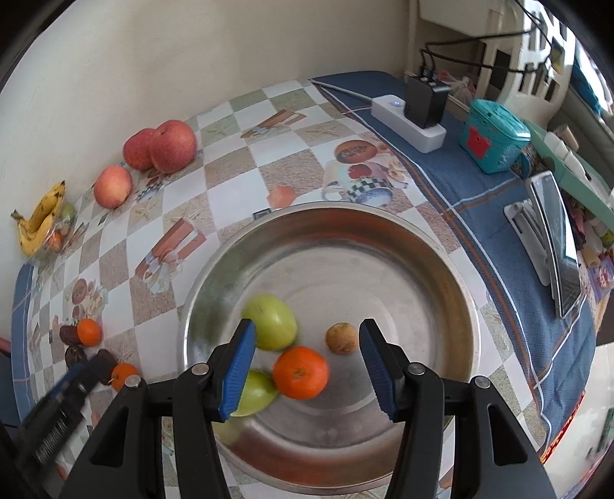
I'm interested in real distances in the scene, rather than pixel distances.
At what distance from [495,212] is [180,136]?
0.403m

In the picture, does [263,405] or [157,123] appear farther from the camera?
[157,123]

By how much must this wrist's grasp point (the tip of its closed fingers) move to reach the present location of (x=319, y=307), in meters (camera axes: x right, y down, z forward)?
(0.010, -0.001, 0.059)

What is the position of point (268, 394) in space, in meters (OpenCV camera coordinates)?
(-0.026, 0.092, 0.146)

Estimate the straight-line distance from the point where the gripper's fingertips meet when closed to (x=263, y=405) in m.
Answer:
0.072

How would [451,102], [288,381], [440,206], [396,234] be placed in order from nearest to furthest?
1. [288,381]
2. [396,234]
3. [440,206]
4. [451,102]

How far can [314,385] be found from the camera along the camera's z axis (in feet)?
0.453

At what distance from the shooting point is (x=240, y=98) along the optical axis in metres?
0.332

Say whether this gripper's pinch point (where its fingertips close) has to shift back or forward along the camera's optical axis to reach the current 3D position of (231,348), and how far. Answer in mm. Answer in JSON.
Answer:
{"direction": "back", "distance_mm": 41}

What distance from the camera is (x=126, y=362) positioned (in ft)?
0.596

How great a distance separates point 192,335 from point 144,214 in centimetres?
19.4

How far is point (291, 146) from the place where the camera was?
25.6 cm

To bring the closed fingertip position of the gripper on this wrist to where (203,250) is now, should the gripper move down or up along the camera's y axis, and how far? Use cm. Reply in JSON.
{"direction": "up", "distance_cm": 5.0}

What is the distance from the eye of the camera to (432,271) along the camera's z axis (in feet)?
0.548

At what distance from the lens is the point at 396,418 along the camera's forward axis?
2.42 inches

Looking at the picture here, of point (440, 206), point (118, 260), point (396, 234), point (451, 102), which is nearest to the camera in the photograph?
point (396, 234)

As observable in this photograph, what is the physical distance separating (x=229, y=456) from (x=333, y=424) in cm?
8.2

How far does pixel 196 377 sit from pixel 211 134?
0.365 meters

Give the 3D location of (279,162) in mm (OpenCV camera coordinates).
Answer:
(-30, -114, 247)

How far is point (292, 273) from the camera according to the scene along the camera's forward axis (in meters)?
0.200

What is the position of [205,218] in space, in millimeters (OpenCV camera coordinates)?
(-106, -49, 231)

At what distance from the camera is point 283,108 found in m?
0.314

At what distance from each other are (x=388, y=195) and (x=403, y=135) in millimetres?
119

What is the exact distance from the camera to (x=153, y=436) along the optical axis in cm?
4.8

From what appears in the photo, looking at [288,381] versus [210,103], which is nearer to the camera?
[288,381]

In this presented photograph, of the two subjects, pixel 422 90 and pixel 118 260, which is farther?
pixel 118 260

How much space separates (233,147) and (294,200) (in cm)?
13.9
